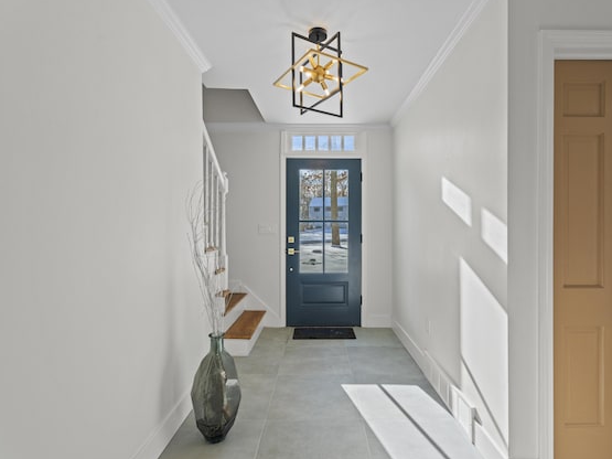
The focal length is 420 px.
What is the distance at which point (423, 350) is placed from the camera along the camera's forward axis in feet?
11.6

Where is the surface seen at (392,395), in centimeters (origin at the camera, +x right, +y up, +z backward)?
(62, -120, -304)

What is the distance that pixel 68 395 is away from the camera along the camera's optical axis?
4.94 ft

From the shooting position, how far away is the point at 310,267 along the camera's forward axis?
5.15 metres

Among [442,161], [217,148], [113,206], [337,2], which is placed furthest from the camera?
[217,148]

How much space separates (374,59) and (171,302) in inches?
86.8

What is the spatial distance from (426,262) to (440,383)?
973mm

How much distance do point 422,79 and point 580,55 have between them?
5.22 ft

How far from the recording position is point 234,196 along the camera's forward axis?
5131mm

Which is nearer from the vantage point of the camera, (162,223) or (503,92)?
(503,92)

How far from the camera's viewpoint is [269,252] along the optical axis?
513 cm

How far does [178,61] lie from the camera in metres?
2.69

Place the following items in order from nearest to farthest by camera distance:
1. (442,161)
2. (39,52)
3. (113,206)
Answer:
1. (39,52)
2. (113,206)
3. (442,161)

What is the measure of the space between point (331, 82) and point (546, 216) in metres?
2.24

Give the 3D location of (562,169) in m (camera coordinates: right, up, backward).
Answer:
(1.23, 0.29, -1.99)

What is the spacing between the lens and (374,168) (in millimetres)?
5098

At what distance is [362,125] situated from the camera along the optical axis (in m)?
5.07

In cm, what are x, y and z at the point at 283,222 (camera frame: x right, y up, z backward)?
(-26, 9, -512)

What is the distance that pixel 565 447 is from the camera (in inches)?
78.6

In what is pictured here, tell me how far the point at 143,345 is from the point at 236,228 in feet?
10.0

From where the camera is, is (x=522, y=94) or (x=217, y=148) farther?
(x=217, y=148)

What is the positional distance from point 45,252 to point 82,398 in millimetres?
580
